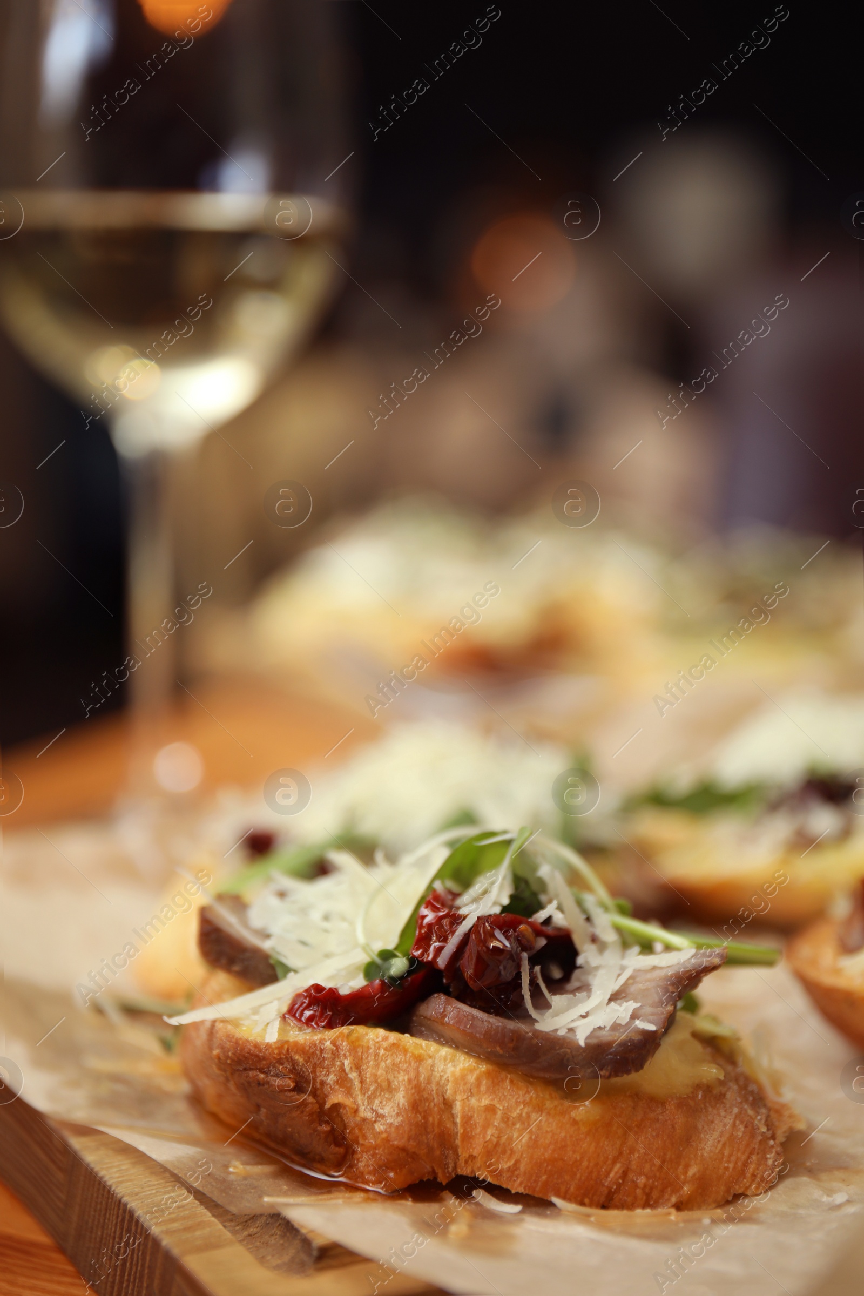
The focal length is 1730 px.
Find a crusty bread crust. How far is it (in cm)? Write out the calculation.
Position in the image: (477, 1118)
Edge pixels: (187, 1071), (777, 1164)
Size in pixels = sqrt((777 - 187)^2 + (1164 - 1071)^2) = 597 px
Physical size: about 8.8 cm
Distance = focal length * physical size / size in pixels = 1730 * 8.8 / 597 = 25.5 cm
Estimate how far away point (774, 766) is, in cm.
37.6
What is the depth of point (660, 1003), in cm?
25.3
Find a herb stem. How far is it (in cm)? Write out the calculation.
Position in the image: (694, 941)
Edge pixels: (611, 922), (777, 959)
Size in pixels = sqrt((777 - 611)^2 + (959 - 922)^2) = 170 px
Physical size: about 2.7 cm
Distance = focal length * physical size / size in pixels = 1730 * 2.7 / 170 = 27.5 cm
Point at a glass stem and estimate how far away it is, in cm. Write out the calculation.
Position in the image: (152, 608)
Edge pixels: (147, 795), (154, 450)
Size in pixels = sqrt((154 - 147)^2 + (795 - 450)^2) = 345 px
Physical size: about 8.3 cm
Distance = focal length * physical size / size in pixels = 1730 * 8.3 / 345 = 41.6 cm
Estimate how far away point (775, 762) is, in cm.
37.6
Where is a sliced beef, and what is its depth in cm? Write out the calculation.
Position in the image: (566, 1048)
Edge pixels: (411, 1033), (724, 960)
Size in pixels = sqrt((724 - 411)^2 + (1033 - 960)^2) = 321 px
Physical size: about 4.7 cm
Distance = focal length * physical size / size in pixels = 1730 * 4.7 / 321 = 25.3 cm
